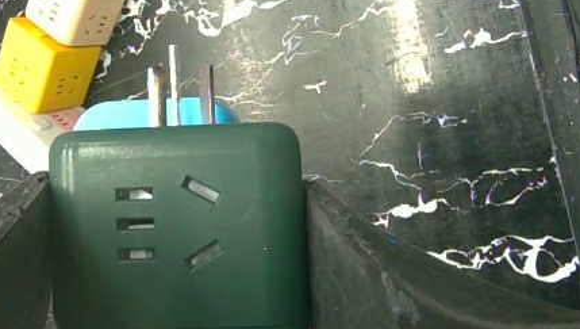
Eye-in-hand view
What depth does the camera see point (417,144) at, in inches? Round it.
That's 15 in.

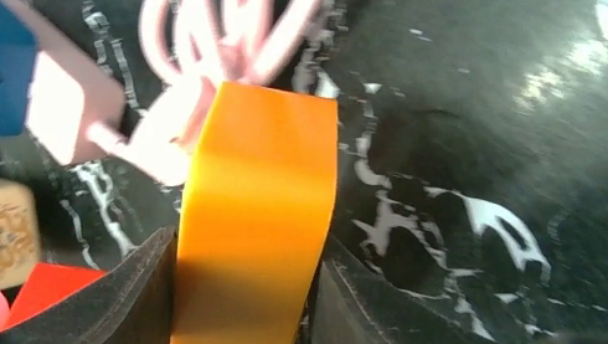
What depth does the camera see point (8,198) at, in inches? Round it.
That's 11 in.

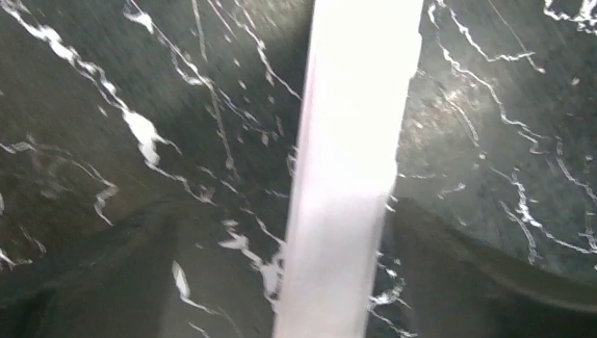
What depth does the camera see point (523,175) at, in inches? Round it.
That's 9 in.

